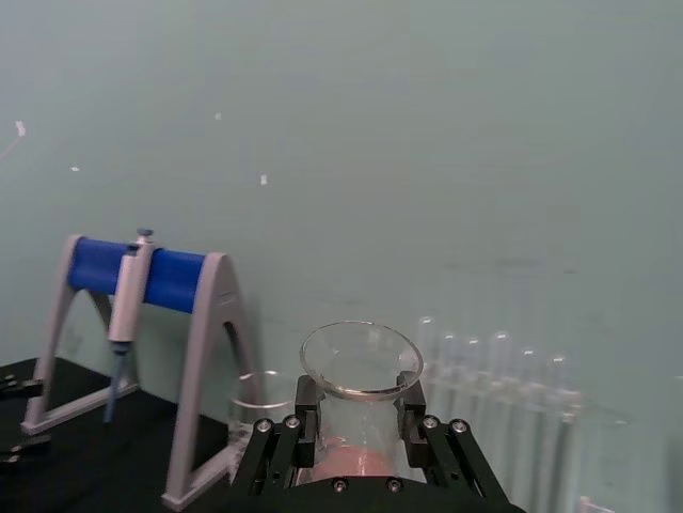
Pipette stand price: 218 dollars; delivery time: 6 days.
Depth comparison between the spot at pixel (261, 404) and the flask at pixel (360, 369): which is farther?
The spot at pixel (261, 404)
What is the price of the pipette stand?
218 dollars
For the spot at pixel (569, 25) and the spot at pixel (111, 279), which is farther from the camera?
The spot at pixel (111, 279)
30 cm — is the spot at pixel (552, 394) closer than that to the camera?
No
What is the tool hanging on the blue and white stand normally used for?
It is a pipette, normally used to measure and transfer small volumes of liquid.
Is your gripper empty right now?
No, it isn't.
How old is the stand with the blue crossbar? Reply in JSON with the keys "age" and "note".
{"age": null, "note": "The stand's age can't be told from the photo."}
